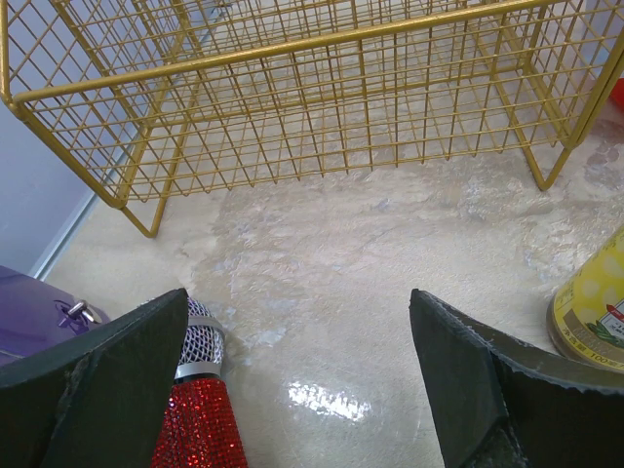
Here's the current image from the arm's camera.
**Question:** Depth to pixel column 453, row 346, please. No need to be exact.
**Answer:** about 10 cm

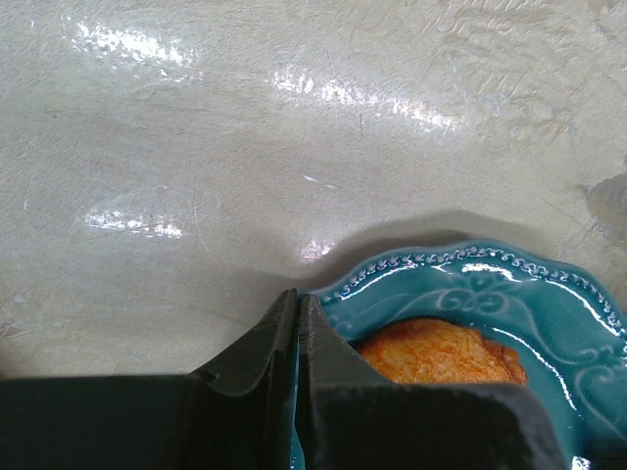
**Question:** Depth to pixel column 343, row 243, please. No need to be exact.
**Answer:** about 16 cm

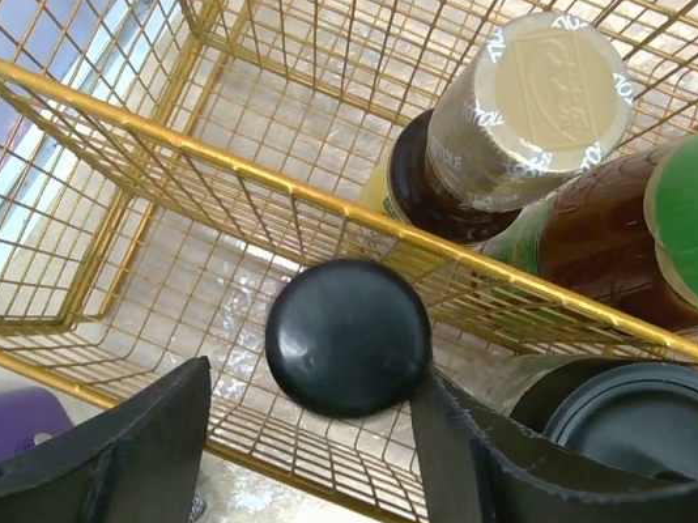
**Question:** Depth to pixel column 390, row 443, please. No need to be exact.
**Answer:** about 26 cm

